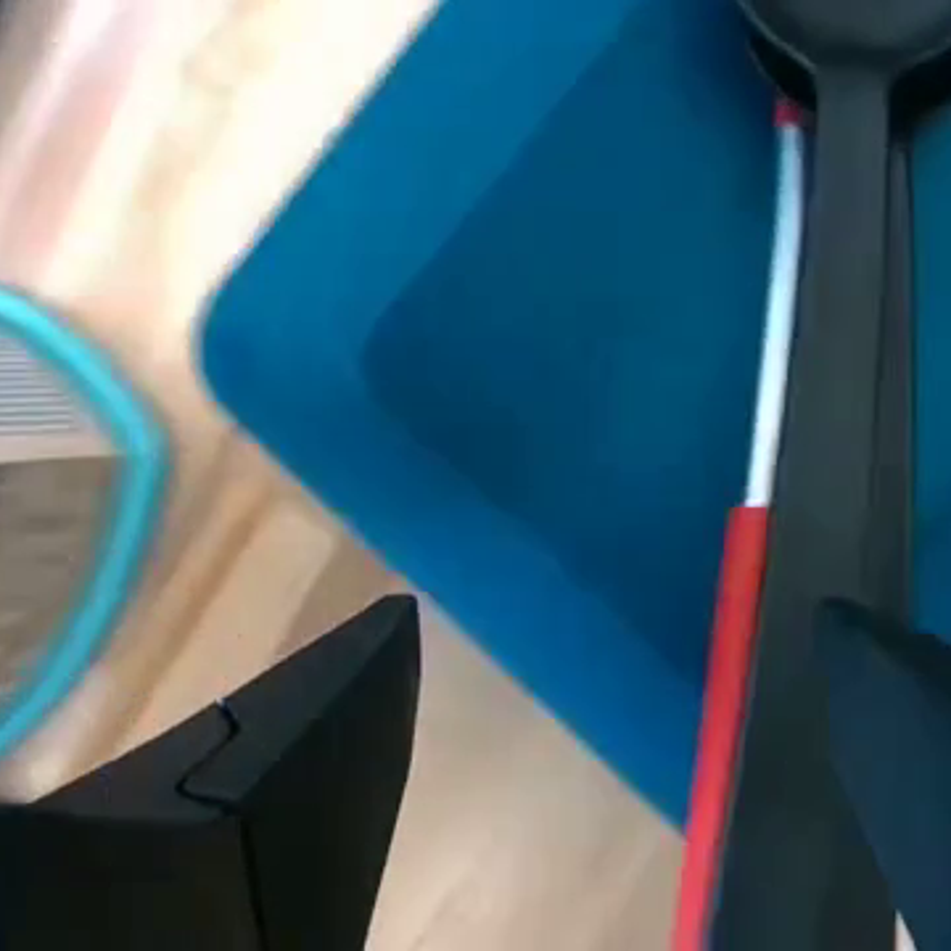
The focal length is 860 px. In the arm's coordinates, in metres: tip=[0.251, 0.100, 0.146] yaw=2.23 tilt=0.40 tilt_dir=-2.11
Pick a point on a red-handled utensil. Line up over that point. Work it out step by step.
Red-handled utensil: at (735, 595)
Spot straight below the gripper: (653, 558)
Gap right in the image ≈ 0.019 m
Gap up in the image ≈ -0.003 m
Image right, in the arm's axes = (cos(yaw), sin(yaw)) = (cos(2.23), sin(2.23)) = (-0.612, 0.790)
Image up, in the arm's axes = (-sin(yaw), cos(yaw)) = (-0.790, -0.612)
Move = gap right · image right + gap up · image up = 0.019 · (-0.612, 0.790) + (-0.003) · (-0.790, -0.612) = (-0.009, 0.017) m
Goal = tip + move = (0.251, 0.100) + (-0.009, 0.017) = (0.242, 0.117) m
Distance to move = √((-0.009)² + 0.017²) = 0.019 m
Lined up before moving (within 0.02 m)? 0.019 < 0.02, so yes
